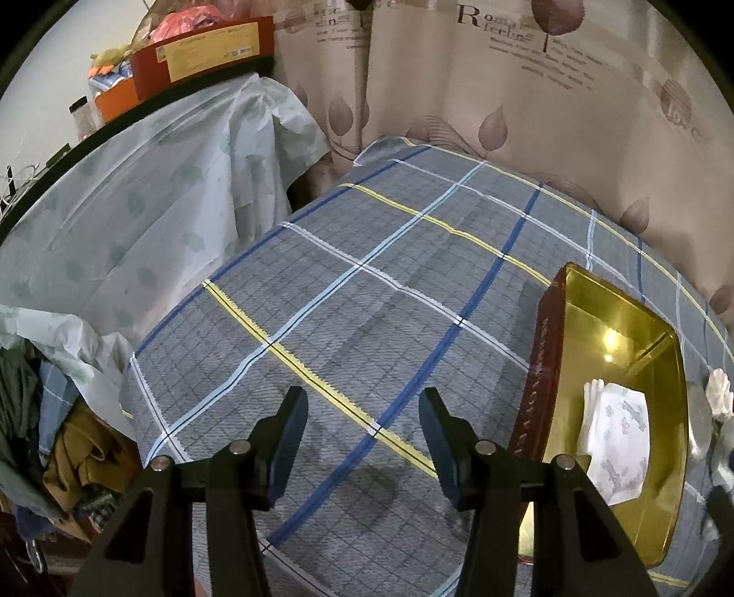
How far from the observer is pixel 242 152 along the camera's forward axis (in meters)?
0.545

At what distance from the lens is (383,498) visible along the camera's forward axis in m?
0.146

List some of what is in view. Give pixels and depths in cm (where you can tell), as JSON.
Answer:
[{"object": "plastic-covered shelf", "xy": [138, 193], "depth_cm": 41.0}, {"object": "curtain", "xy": [528, 92]}, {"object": "plaid tablecloth", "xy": [367, 285], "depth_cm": 24.5}]

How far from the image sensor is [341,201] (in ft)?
1.059

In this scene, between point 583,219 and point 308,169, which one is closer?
point 583,219

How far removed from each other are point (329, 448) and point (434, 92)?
21.65 inches

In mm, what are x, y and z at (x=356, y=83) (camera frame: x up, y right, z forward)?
(392, -10, 354)

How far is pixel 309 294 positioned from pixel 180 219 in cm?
51.5

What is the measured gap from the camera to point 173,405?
0.577 feet

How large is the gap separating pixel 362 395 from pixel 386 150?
0.436m

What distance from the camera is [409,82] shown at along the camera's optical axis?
35.6 centimetres

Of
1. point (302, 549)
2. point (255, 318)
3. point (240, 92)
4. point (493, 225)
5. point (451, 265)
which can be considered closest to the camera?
point (302, 549)

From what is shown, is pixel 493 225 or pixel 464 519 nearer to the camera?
pixel 464 519

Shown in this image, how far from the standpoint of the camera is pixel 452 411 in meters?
0.179

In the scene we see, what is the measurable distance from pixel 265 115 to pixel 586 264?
72.5 cm

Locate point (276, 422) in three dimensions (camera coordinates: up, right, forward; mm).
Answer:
(-37, -30, 90)

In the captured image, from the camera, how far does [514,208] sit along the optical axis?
0.323 meters

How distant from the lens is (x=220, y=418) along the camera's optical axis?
0.572ft
